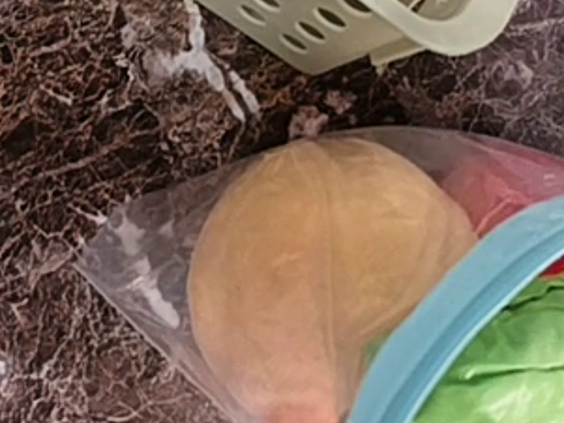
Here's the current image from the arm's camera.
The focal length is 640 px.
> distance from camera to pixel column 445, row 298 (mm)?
88 millimeters
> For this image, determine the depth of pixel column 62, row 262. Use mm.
187 millimeters
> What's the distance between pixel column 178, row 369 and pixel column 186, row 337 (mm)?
12 millimeters
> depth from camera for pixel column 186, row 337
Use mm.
193 millimeters
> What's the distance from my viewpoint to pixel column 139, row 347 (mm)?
194 millimeters
